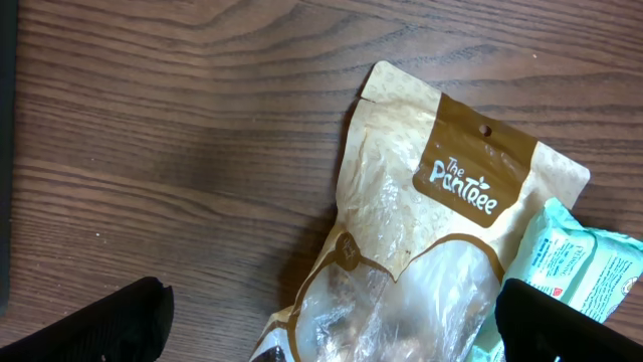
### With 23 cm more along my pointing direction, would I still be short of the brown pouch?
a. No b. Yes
a

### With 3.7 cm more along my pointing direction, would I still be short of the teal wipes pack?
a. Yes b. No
a

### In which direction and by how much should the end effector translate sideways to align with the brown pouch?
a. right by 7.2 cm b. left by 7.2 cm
a

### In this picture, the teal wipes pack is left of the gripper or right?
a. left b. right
b

